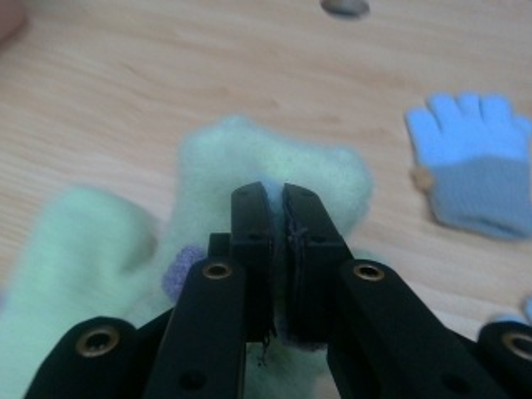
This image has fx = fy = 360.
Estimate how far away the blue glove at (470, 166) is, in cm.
22.7
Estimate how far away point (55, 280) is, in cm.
18.0
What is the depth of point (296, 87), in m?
0.292
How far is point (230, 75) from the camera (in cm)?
29.9
